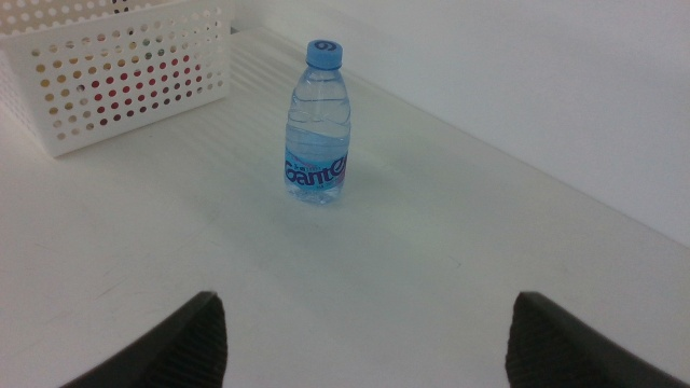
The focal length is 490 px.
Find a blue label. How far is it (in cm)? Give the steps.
Pixel: (315, 176)
Opposite edges: (285, 168), (344, 173)
Apparent size = √((344 − 285)² + (173 − 168)²) = 59 px
Real size ≈ 6.0 cm
Depth = focal length × real size ÷ apparent size = 490 × 6.0 ÷ 59 = 49.8 cm
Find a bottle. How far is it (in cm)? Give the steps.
Pixel: (317, 127)
Opposite edges: (288, 120), (349, 122)
Apparent size = √((349 − 288)² + (122 − 120)²) = 61 px
Real size ≈ 5.8 cm
Depth = focal length × real size ÷ apparent size = 490 × 5.8 ÷ 61 = 46.6 cm
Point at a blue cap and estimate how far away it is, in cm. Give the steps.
Pixel: (325, 50)
Opposite edges: (306, 54), (342, 54)
Apparent size = 342 − 306 = 36 px
Real size ≈ 3.1 cm
Depth = focal length × real size ÷ apparent size = 490 × 3.1 ÷ 36 = 42.2 cm
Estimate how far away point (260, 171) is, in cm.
55.4
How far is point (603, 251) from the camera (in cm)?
51.1
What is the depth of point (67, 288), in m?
0.41
